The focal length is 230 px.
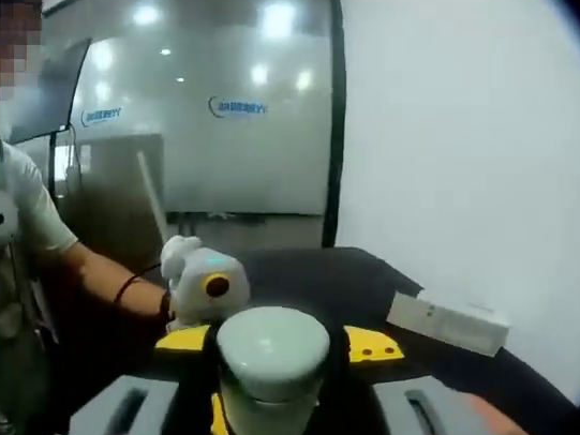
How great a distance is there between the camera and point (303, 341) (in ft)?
0.285

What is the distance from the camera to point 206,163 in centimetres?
86.2

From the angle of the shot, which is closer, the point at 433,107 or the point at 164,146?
the point at 433,107

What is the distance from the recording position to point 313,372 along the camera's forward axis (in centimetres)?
7.4

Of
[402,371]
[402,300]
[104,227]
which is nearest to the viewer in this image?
[402,371]

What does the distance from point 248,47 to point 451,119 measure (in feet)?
2.794

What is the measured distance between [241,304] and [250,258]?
1.437ft

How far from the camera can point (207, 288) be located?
0.173 metres

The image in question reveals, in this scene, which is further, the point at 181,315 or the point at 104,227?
the point at 104,227

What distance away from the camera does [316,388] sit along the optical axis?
78 millimetres

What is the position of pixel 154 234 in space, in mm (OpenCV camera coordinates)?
(-600, 71, 879)

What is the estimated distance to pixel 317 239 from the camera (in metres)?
1.055

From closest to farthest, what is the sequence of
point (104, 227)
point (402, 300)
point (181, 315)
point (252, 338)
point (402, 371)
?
1. point (402, 371)
2. point (252, 338)
3. point (181, 315)
4. point (402, 300)
5. point (104, 227)

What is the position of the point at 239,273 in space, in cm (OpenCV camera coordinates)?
(-4.5, 5.0, 19.3)

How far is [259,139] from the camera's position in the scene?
88.9 centimetres

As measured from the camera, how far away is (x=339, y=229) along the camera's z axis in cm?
99.1

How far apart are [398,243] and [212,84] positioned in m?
0.917

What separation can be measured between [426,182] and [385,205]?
0.186m

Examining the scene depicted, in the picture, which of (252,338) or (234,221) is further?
(234,221)

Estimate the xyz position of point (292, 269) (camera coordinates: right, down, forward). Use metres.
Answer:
(0.006, 0.137, 0.585)

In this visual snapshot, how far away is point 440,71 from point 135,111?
1.098m

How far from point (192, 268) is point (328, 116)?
94.3cm

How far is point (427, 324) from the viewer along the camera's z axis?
311 millimetres
